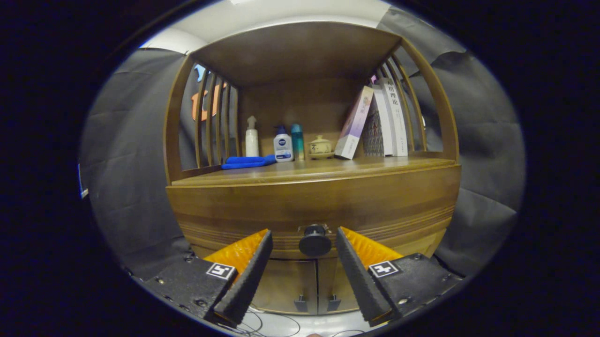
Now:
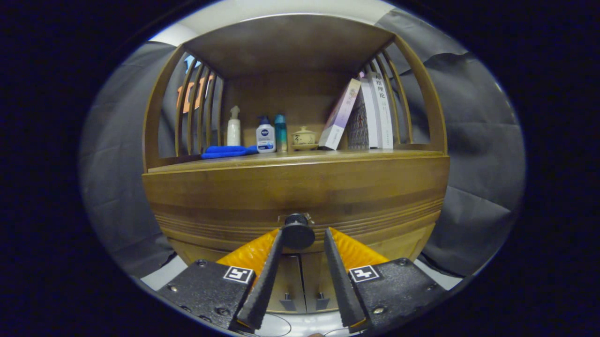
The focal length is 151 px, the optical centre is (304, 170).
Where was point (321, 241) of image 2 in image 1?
[336, 246]
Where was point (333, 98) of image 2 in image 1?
[346, 106]
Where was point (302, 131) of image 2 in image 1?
[318, 140]
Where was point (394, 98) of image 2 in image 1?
[406, 101]
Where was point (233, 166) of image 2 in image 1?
[256, 182]
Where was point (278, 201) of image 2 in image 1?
[299, 213]
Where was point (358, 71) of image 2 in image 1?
[370, 76]
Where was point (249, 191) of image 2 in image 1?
[271, 204]
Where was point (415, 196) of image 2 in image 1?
[426, 204]
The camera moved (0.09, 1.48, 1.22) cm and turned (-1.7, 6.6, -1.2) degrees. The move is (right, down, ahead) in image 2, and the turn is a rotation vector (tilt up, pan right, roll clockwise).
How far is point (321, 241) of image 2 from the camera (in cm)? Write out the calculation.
In image 1: (336, 246)
Lens distortion: too large to triangulate
Depth ≈ 17.1 cm
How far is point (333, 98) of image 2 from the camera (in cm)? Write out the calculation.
In image 1: (346, 106)
Lens distortion: too large to triangulate
Depth ≈ 48.7 cm
